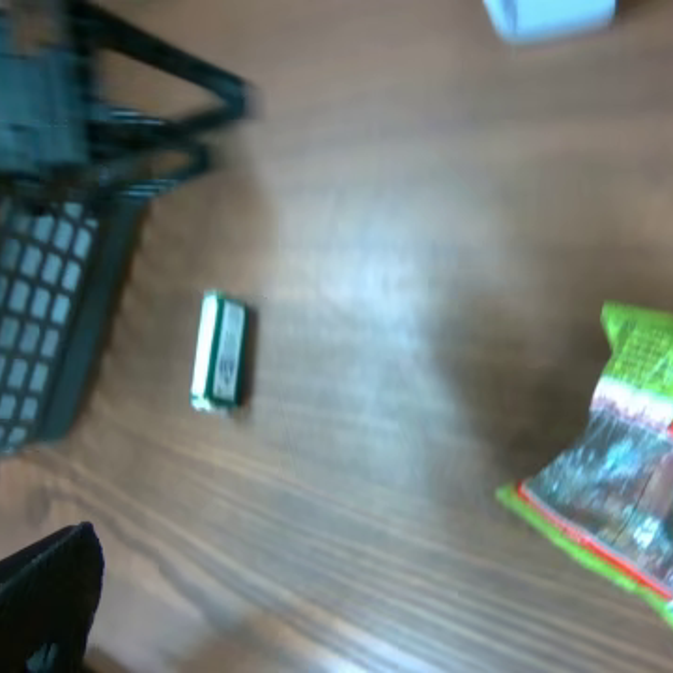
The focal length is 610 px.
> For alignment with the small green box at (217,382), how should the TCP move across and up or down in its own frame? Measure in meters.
Left: 0.147 metres / down: 0.173 metres.
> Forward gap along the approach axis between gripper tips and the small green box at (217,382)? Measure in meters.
Roughly 0.368 metres.
